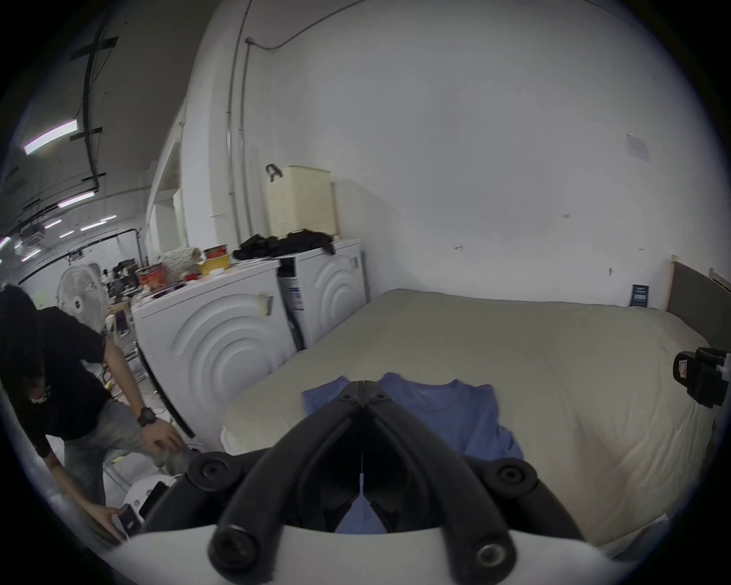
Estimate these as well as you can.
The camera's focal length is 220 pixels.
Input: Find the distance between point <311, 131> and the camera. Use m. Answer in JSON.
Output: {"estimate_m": 1.352}
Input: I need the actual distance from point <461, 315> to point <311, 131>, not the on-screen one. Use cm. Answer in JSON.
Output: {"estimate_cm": 167.4}
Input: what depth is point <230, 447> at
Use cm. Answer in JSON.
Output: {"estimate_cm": 40.9}
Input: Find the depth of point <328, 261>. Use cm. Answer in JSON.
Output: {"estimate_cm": 106.1}
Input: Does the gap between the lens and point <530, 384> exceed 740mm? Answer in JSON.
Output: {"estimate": false}
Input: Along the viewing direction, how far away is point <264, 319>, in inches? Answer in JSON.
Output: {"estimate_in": 29.6}
